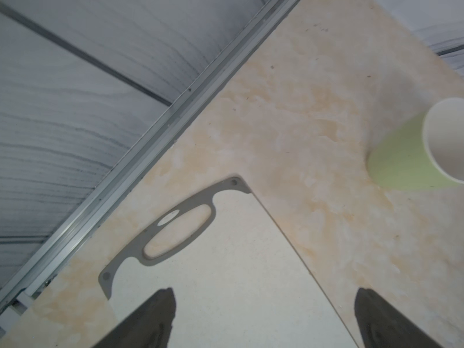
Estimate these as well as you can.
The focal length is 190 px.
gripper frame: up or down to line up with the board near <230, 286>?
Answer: down
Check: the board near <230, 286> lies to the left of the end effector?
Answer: yes
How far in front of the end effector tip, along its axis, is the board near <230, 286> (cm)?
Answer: 9.5 cm
